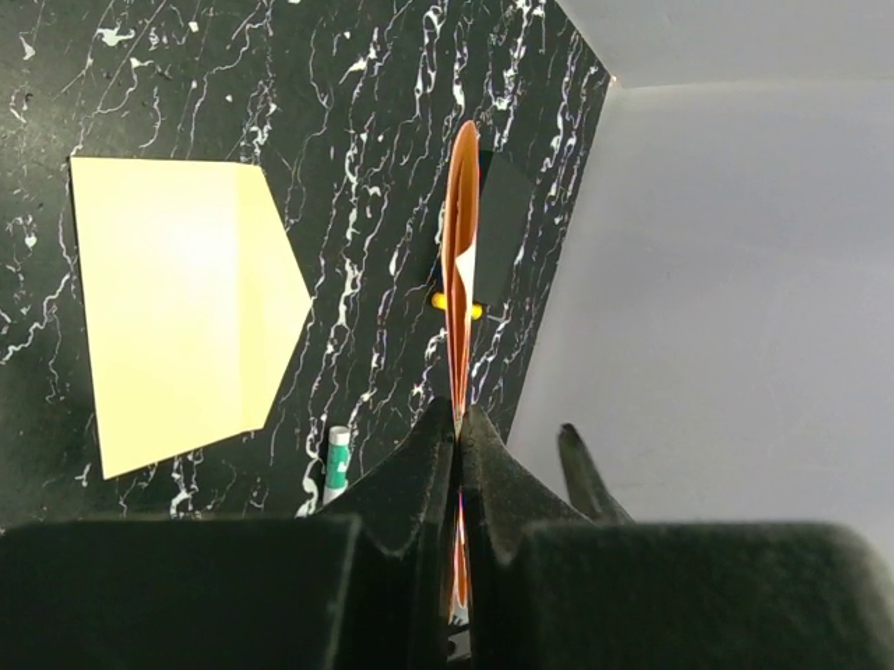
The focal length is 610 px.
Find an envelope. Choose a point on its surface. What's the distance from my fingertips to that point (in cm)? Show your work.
Where the fingertips would meet: at (455, 413), depth ≈ 14.9 cm
Envelope: at (194, 289), depth ≈ 44.5 cm
Ahead = object depth − fingertip depth = 44.5 − 14.9 = 29.6 cm
Right of the fingertips ≈ -19.8 cm
Down from the fingertips ≈ -5.6 cm
Straight-line distance = √(ahead² + right² + down²) = √(29.6² + (-19.8)² + (-5.6)²) = 36.0 cm
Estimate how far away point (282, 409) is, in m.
0.544
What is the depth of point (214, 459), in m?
0.497
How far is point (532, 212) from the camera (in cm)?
80.4
